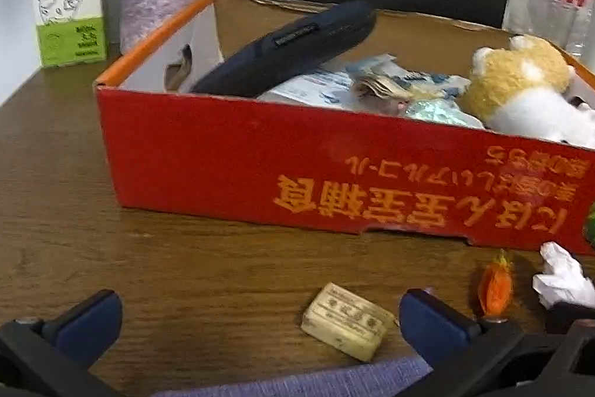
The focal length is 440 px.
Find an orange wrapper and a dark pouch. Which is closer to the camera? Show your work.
Orange wrapper: pixel (498, 282), depth: about 17.4 cm
Dark pouch: pixel (288, 44), depth: about 26.2 cm
Comparison: 17.4 < 26.2
Closer to the camera: orange wrapper
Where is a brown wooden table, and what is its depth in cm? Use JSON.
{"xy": [30, 203], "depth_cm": 23.3}
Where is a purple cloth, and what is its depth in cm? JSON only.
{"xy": [296, 384], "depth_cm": 15.1}
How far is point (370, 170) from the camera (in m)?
0.192
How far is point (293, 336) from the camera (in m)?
0.170
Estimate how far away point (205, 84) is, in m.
0.300
